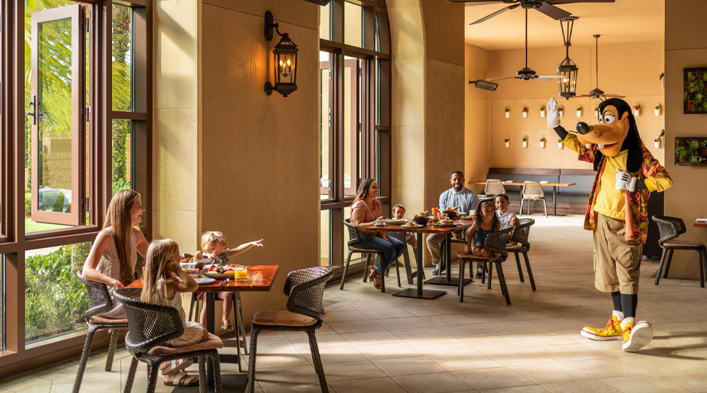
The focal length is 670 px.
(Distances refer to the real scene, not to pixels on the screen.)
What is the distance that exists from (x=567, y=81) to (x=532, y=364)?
6.86 m

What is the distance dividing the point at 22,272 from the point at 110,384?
918mm

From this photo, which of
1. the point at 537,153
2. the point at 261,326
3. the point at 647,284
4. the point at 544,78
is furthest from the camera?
the point at 537,153

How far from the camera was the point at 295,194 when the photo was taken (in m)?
5.83

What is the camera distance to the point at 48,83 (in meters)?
4.39

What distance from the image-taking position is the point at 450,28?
28.9 ft

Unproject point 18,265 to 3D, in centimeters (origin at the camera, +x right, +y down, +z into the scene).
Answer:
(-208, 43, 411)

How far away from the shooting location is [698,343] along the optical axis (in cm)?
493

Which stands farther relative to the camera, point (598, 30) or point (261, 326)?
point (598, 30)

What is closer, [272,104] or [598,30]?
[272,104]

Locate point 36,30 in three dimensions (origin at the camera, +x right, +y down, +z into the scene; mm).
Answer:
(-2061, -1081, 4307)

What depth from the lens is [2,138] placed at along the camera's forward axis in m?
4.09

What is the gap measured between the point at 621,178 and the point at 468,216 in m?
2.71

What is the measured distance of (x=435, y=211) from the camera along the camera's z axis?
24.3 feet

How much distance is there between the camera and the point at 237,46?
5.07 metres

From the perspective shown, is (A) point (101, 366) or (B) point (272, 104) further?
(B) point (272, 104)

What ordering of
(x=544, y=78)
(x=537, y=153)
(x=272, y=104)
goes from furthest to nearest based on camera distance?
(x=537, y=153)
(x=544, y=78)
(x=272, y=104)

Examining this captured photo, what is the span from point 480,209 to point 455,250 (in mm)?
2439

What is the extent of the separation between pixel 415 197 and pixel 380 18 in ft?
7.44

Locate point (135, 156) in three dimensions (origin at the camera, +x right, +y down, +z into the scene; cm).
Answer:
(-161, -30, 492)

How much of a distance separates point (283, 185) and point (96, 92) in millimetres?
1705

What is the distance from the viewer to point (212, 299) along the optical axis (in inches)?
154

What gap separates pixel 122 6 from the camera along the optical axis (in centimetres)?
474
